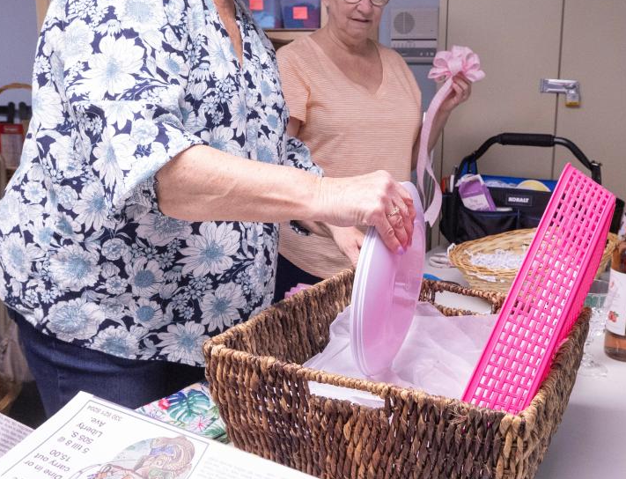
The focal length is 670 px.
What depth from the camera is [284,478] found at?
634 millimetres

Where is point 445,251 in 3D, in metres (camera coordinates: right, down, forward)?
(0.38, 0.03, 1.97)

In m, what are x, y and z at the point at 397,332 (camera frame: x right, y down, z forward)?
(0.10, 0.11, 0.85)

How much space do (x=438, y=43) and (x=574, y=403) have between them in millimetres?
1664

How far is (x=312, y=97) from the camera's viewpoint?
5.41 ft

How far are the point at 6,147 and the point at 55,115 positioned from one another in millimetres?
2390

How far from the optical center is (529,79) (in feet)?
7.77

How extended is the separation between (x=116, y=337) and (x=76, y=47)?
15.9 inches

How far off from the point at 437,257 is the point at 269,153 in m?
0.99

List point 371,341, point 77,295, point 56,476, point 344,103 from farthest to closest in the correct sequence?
point 344,103
point 77,295
point 371,341
point 56,476

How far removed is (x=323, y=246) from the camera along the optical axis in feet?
5.40

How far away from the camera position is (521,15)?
2325mm

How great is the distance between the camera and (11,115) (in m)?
3.13

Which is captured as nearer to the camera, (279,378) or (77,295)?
(279,378)

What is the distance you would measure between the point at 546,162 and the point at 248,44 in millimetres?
1758

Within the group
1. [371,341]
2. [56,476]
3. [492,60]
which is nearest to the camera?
[56,476]

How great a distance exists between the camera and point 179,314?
37.3 inches

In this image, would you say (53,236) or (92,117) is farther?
(53,236)

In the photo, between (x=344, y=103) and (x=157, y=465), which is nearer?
(x=157, y=465)

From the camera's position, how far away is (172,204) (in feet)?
2.36

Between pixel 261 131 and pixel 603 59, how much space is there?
1.78 m

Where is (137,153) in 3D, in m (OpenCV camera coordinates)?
(-0.18, -0.09, 0.67)

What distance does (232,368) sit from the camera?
699mm
